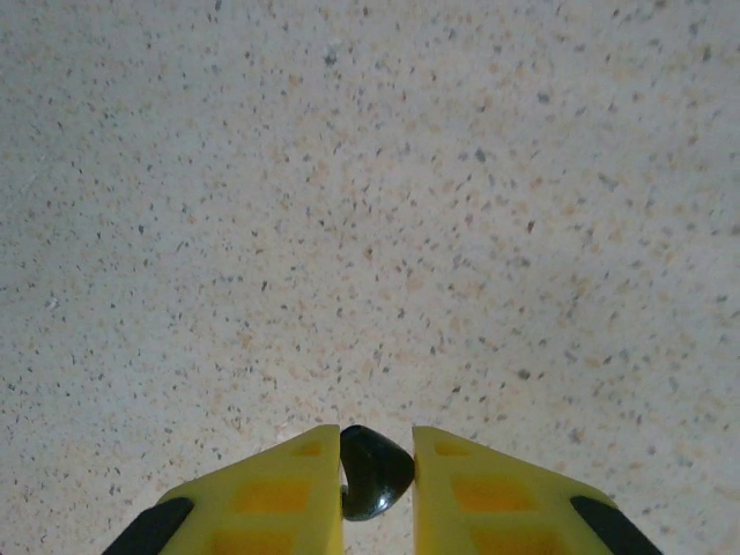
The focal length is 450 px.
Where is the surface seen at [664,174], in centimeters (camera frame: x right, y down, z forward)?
(8.7, -3.2, 13.4)

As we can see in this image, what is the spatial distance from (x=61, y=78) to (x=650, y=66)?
0.266 meters

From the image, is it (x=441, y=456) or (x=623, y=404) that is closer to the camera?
(x=441, y=456)

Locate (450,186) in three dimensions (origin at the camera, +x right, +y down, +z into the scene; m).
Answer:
(0.027, -0.033, 0.157)

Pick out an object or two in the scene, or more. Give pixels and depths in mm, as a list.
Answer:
- earbuds (372,472): 83 mm

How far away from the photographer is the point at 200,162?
198 mm

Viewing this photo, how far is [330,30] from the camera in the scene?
0.176 meters

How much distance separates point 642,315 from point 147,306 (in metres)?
0.198

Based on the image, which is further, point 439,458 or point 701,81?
point 701,81

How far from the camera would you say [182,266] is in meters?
0.200

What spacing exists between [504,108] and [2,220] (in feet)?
0.878

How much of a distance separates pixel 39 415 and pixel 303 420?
15.8cm

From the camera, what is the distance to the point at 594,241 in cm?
14.1

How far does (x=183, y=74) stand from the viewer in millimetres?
202

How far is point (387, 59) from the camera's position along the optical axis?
0.546ft

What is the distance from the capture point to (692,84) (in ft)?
0.432

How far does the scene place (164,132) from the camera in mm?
205
